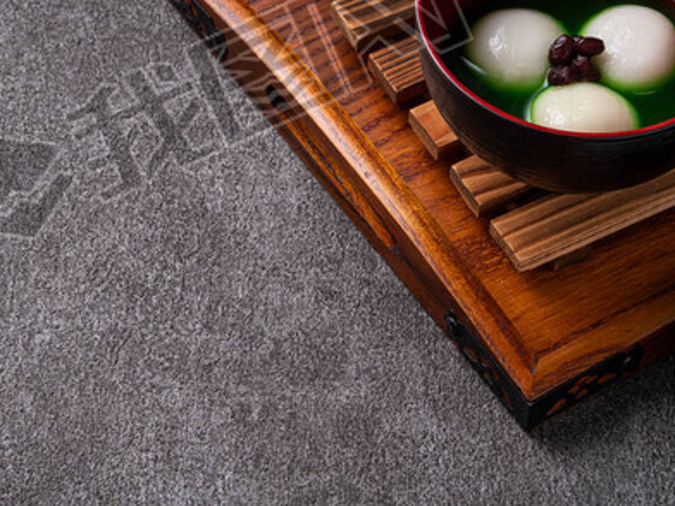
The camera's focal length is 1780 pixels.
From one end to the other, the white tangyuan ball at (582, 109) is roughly 0.034 metres.
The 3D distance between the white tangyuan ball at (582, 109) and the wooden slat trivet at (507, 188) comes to 0.040 metres.
